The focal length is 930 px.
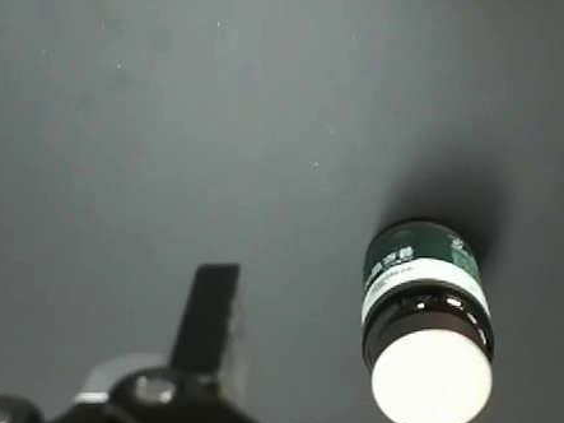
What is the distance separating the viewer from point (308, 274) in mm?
539

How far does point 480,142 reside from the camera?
499 millimetres

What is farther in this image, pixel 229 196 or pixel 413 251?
pixel 229 196

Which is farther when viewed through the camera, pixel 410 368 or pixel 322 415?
pixel 322 415

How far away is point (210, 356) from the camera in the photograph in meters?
0.127

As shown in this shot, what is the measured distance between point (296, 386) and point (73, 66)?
23.0 cm

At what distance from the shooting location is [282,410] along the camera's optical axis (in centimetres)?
57.9

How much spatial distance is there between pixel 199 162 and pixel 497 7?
180 mm

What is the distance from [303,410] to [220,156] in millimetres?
172

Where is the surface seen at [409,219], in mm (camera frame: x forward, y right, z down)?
(519, 72, 5)

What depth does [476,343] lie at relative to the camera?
41.4 cm

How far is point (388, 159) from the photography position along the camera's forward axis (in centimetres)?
50.8

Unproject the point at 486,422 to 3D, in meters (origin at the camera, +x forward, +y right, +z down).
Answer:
(0.571, 0.126, 0.129)

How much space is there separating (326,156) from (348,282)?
0.257 ft

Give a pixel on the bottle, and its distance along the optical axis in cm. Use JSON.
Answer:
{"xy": [427, 293], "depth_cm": 44.0}

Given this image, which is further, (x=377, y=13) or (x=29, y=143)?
(x=29, y=143)

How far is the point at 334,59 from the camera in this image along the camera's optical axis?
0.489 m

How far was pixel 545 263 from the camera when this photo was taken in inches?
20.59
